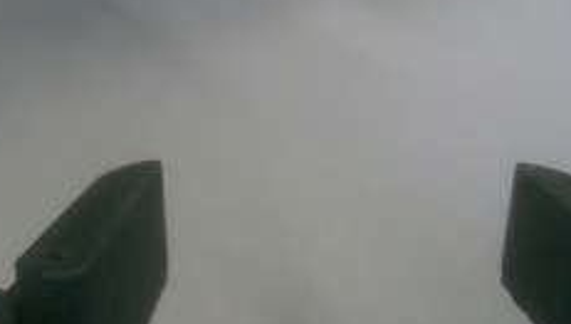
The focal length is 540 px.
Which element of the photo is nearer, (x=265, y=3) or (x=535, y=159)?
(x=535, y=159)

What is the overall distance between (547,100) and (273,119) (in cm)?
12.3

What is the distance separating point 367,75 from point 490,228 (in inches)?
3.74

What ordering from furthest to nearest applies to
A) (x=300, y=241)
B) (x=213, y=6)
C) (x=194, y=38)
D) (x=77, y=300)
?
(x=213, y=6)
(x=194, y=38)
(x=300, y=241)
(x=77, y=300)

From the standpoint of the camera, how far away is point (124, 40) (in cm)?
26.9

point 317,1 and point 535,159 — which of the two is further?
point 317,1

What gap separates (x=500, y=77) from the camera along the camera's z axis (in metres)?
0.25

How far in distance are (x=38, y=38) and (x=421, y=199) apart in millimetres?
204

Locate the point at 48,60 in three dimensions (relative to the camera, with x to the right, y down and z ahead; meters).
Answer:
(-0.113, -0.049, 0.257)

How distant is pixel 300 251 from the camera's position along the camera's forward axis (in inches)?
7.10

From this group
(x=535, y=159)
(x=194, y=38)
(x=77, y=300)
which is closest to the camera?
(x=77, y=300)

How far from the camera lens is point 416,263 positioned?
17.8 cm

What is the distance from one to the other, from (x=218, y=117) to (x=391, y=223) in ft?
0.28

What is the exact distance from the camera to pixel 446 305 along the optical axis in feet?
0.55

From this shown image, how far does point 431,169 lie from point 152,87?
0.416ft

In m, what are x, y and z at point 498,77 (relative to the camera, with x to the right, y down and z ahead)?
(0.099, -0.039, 0.249)

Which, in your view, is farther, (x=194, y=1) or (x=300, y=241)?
(x=194, y=1)

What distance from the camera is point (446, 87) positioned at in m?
0.24

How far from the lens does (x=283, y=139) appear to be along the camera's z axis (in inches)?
8.60

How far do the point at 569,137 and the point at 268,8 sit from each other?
16.3cm

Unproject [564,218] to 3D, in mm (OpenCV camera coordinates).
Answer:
(43, 9, 83)

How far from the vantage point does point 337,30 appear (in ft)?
0.91

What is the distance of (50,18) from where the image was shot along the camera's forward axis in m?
0.28
